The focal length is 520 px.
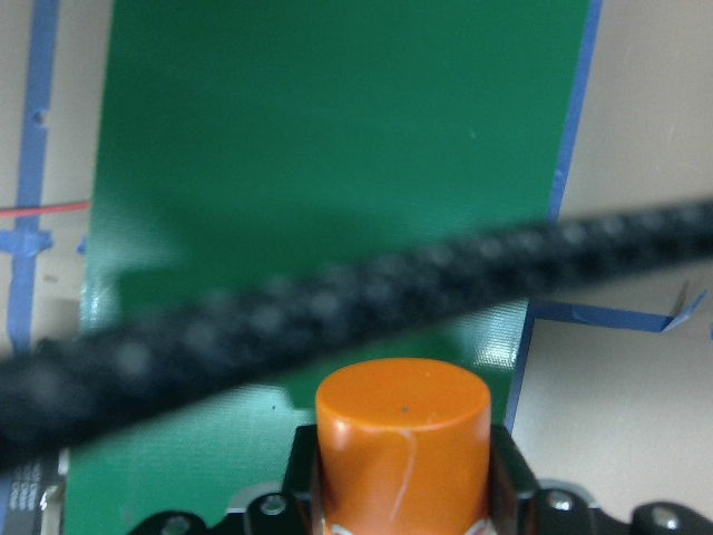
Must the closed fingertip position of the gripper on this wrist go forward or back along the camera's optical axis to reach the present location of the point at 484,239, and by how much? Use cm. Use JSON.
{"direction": "forward", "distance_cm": 1.9}

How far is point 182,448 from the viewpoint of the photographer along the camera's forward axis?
176mm

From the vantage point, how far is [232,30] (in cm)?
15.7

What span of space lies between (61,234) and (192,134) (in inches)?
4.19

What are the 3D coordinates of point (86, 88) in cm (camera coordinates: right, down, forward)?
(-11.6, -7.7, 21.9)

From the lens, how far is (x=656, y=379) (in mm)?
287

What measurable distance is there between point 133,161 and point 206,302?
4.9 centimetres

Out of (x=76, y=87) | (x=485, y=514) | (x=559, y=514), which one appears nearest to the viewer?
(x=559, y=514)

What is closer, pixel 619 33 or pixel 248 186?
pixel 248 186

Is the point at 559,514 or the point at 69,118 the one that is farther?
the point at 69,118

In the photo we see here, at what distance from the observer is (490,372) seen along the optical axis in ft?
0.613

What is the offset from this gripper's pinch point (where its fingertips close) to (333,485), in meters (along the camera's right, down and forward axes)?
(-0.019, -0.003, -0.030)

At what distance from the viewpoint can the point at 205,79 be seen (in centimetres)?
15.8

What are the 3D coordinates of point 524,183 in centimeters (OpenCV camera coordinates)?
(5.7, -3.0, 17.9)

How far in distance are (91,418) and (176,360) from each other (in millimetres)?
22

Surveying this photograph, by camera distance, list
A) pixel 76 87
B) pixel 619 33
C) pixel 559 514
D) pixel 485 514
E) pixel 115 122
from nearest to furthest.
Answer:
1. pixel 559 514
2. pixel 485 514
3. pixel 115 122
4. pixel 76 87
5. pixel 619 33

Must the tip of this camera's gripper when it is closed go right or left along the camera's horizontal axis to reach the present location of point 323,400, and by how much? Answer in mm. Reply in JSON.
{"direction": "left", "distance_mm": 22}

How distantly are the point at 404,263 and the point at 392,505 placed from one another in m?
0.077

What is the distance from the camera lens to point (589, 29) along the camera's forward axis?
0.247 meters

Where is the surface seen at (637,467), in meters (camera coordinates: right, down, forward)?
(0.159, 0.113, 0.295)

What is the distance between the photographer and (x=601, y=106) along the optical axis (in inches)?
10.02

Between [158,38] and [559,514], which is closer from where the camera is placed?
[559,514]

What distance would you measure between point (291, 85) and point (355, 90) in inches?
0.81

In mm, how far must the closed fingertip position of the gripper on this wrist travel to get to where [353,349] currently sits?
35

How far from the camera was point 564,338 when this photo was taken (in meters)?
0.274

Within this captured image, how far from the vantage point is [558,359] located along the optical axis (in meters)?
0.275

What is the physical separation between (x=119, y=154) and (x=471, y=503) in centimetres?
14.1
